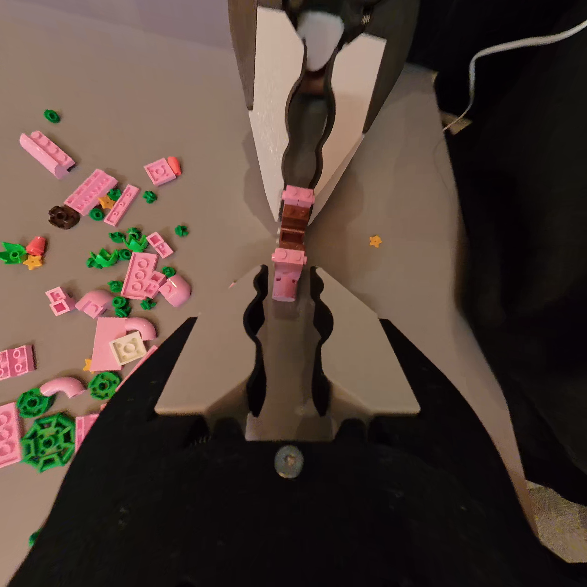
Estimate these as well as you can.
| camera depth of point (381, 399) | 6.6 centimetres |
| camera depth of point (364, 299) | 18.5 centimetres |
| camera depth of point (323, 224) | 19.2 centimetres |
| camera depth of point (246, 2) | 11.6 centimetres |
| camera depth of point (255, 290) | 11.0 centimetres |
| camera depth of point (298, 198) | 14.4 centimetres |
